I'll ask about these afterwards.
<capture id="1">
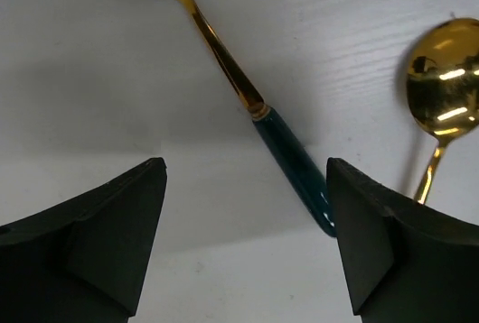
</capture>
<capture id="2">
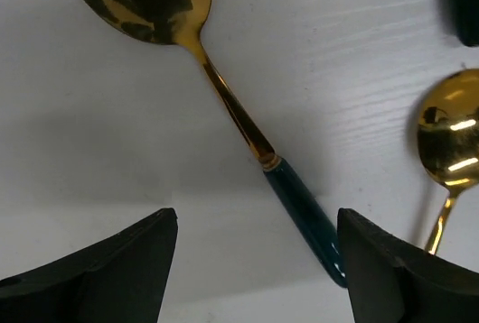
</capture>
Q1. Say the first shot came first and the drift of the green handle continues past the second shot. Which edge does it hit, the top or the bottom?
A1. the bottom

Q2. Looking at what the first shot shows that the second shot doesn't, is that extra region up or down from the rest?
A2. down

